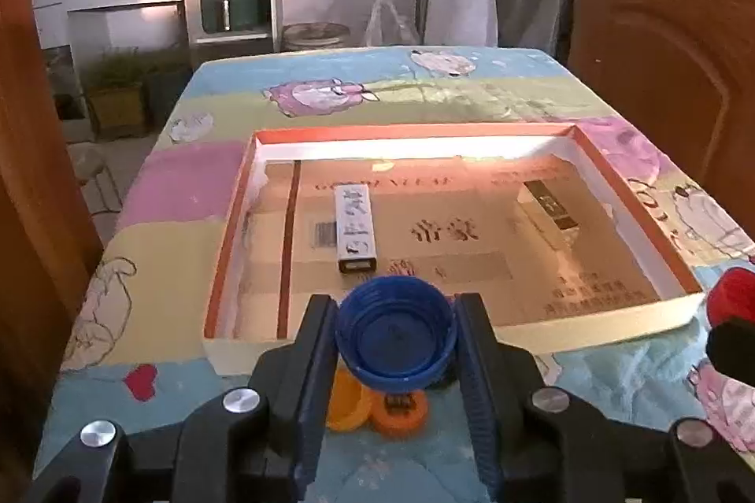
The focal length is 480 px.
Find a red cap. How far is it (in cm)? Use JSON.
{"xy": [745, 299], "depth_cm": 12.5}
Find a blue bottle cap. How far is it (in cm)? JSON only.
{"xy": [394, 338], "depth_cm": 11.5}
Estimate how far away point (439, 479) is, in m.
0.20
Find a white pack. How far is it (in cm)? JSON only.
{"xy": [353, 227], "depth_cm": 32.6}
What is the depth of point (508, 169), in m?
0.42
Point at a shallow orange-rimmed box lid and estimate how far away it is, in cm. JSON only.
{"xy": [639, 327], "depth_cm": 25.9}
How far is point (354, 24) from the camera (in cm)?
214.3
